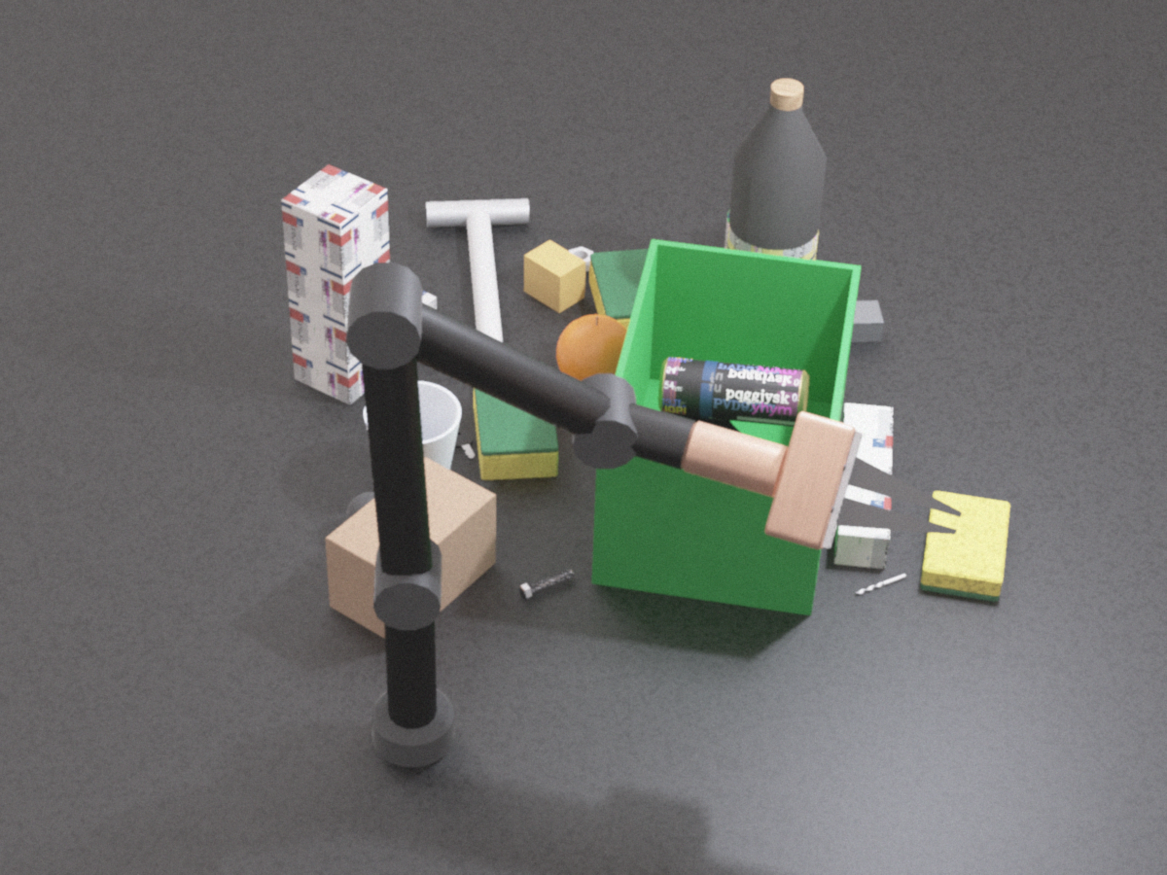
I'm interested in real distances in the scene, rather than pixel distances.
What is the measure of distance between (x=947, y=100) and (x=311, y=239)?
90.2 cm

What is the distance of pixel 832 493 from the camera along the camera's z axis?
177.5 cm

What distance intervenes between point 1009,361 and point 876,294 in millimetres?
165

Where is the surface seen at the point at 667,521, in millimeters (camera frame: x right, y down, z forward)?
(74, 74, 2011)

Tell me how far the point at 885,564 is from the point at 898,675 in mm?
132

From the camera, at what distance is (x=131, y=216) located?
248.2 cm

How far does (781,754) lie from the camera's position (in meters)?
1.931

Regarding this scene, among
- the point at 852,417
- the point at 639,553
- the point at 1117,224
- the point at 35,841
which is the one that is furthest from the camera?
the point at 1117,224

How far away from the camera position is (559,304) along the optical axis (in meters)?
2.367

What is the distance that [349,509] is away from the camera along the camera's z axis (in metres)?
2.095

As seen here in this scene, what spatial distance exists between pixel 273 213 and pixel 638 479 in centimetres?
69.5

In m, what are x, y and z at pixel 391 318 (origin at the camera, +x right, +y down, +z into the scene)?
(-0.134, -0.083, 1.599)

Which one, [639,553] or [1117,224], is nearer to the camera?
[639,553]

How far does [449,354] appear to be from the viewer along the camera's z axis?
5.455ft

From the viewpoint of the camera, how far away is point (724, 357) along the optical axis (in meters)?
2.258

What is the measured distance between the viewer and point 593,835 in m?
1.861

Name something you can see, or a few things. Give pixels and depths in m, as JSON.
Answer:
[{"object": "hammer", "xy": [480, 247], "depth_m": 2.413}, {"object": "sponge", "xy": [968, 550], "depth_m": 2.085}]

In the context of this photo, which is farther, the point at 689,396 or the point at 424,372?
the point at 424,372
